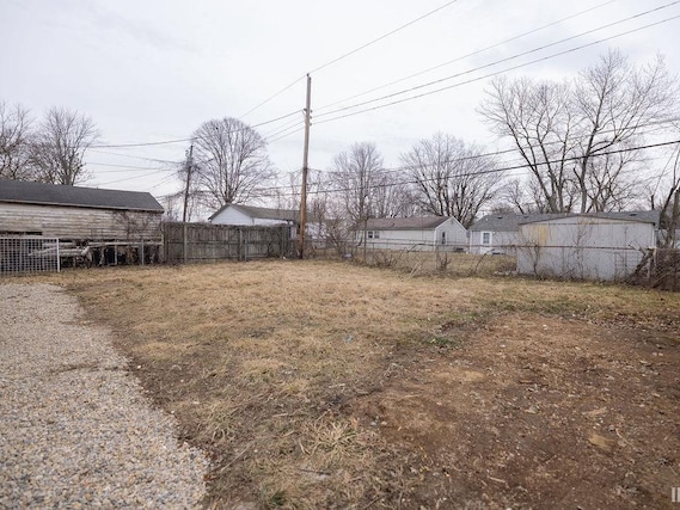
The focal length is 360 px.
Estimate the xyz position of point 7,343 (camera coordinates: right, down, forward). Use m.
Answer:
(-4.33, 1.16, 4.77)

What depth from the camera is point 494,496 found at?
209 cm

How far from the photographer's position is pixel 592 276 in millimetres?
11978

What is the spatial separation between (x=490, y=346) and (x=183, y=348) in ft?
13.5

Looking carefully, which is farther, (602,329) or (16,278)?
(16,278)

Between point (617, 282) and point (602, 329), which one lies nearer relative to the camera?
point (602, 329)

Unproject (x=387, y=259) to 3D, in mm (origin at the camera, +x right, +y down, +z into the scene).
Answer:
(2127, 215, 15813)

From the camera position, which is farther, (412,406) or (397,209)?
(397,209)

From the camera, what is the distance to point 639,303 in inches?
310

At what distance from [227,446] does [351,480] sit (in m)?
0.95

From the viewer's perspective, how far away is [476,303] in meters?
7.75

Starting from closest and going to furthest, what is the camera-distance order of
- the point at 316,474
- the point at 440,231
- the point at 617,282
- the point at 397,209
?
the point at 316,474 < the point at 617,282 < the point at 440,231 < the point at 397,209

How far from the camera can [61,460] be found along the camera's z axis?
2.33m

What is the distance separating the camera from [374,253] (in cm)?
1678

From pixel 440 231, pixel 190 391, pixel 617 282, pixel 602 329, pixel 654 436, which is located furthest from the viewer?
pixel 440 231

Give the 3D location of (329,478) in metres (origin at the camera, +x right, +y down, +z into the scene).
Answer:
(-0.06, 1.40, 2.24)

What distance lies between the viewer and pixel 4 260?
11845 mm

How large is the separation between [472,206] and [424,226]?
11477 mm

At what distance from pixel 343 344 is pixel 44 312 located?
5785 millimetres

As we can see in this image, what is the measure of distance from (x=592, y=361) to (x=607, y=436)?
6.26ft

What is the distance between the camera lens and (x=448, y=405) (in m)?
3.16

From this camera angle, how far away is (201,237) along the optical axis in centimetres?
1680

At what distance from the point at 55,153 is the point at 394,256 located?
96.7ft
